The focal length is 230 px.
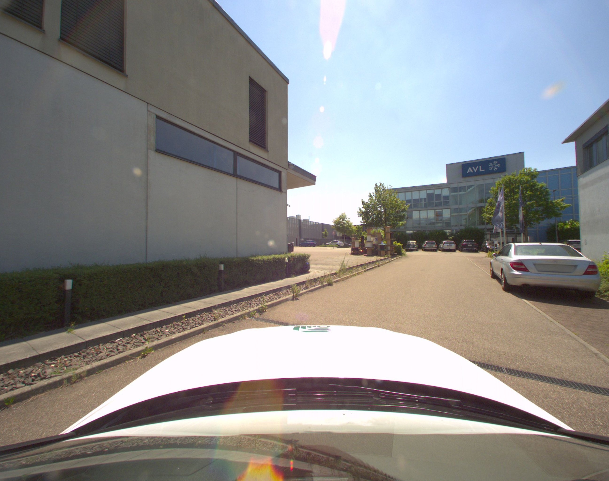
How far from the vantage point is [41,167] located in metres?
4.21

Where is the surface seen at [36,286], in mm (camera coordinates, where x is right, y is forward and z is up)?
(-4005, 3346, -690)

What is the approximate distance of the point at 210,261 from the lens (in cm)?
588

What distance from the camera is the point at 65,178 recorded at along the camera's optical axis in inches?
177

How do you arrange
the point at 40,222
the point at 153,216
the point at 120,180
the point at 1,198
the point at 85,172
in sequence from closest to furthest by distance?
the point at 1,198 < the point at 40,222 < the point at 85,172 < the point at 120,180 < the point at 153,216

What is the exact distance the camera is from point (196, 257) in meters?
6.81

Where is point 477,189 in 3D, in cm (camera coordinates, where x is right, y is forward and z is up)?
(2765, 3743, 801)

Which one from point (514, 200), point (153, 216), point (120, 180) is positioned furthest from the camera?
point (514, 200)

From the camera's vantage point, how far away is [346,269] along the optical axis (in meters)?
11.2

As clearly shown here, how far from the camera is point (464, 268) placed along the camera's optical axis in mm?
12486

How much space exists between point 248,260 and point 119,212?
3.27 metres

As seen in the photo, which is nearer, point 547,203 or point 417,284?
point 417,284

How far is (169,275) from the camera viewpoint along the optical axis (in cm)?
497

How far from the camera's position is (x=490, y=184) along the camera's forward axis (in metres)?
37.9

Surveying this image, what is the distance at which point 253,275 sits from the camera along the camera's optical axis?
23.4ft

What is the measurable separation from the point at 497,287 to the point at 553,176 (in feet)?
132

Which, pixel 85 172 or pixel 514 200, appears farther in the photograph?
pixel 514 200

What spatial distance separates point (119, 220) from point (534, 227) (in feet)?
156

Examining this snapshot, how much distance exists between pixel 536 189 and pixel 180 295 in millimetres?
38193

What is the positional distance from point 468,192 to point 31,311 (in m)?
47.1

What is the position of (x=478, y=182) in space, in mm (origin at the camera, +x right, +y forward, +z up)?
(27935, 37382, 9201)

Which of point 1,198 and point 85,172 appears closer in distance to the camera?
point 1,198

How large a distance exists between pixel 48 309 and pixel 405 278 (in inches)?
395
